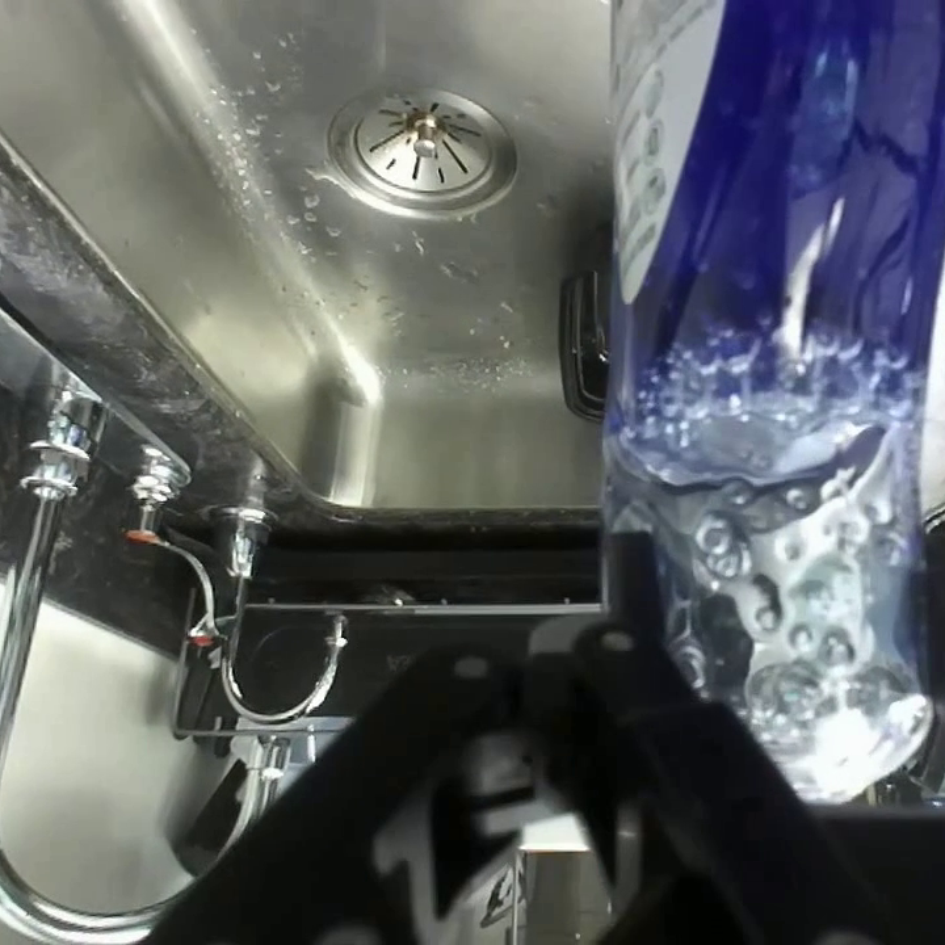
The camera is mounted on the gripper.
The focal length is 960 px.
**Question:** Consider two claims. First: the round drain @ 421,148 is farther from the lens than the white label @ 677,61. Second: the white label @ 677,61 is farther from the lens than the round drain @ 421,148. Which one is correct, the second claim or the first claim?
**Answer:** the first claim

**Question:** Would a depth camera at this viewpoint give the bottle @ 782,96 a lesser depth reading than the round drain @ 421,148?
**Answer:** yes

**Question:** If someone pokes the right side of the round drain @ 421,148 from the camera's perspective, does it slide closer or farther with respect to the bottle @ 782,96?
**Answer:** farther

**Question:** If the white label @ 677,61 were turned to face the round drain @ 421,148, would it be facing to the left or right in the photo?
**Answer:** left

